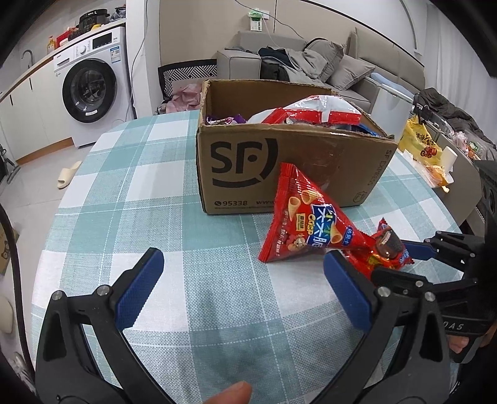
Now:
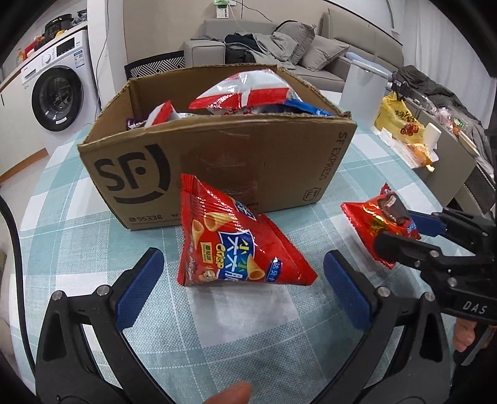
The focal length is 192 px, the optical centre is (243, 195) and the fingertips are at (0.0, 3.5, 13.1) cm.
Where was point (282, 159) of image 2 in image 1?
[349, 165]
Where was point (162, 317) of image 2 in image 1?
[244, 291]
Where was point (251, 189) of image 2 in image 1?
[324, 185]
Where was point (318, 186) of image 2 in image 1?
[365, 190]
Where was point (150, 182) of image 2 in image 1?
[254, 169]
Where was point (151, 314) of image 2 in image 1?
[234, 288]
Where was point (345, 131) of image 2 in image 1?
[390, 149]
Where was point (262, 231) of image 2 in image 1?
[338, 209]
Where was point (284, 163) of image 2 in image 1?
[350, 168]
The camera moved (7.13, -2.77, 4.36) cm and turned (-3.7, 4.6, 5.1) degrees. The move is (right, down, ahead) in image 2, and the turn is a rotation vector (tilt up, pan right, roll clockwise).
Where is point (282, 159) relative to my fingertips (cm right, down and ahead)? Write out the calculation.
Same point in image 1: (349, 165)
Lens distortion: too large to triangulate
Estimated depth ≈ 16.1 cm
Right of the camera = (x - centre x) · depth / focal length = (282 - 243) · 16.1 / 192 = 3.3 cm
Down from the camera = (y - centre y) · depth / focal length = (159 - 195) · 16.1 / 192 = -3.0 cm
From the fingertips = (right, down, depth) - fingertips = (3.3, -3.0, 16.1) - (0.0, 3.5, 13.1) = (3.3, -6.5, 3.0) cm
Between the fingers? no
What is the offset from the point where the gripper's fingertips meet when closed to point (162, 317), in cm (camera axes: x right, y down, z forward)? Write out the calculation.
Same point in image 1: (244, 291)
Lens distortion: too large to triangulate
Estimated depth ≈ 14.1 cm
Right of the camera ≈ -7.6 cm
Down from the camera ≈ 11.5 cm
From the fingertips = (right, down, depth) - fingertips = (-7.6, 11.5, 14.1) - (0.0, 3.5, 13.1) = (-7.6, 8.0, 1.0) cm
Between the fingers? no
